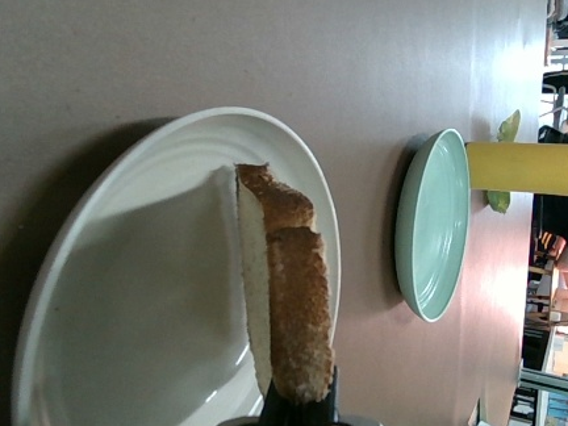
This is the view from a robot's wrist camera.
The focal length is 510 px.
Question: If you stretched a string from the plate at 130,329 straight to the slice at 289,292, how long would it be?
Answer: 9 cm

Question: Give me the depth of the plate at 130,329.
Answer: 20 cm

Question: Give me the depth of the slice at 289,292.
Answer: 14 cm

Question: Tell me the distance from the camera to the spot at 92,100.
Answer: 20 cm

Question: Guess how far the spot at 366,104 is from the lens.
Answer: 40 cm

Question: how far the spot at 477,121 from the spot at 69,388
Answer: 68 cm

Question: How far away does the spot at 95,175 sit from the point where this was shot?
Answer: 20 cm

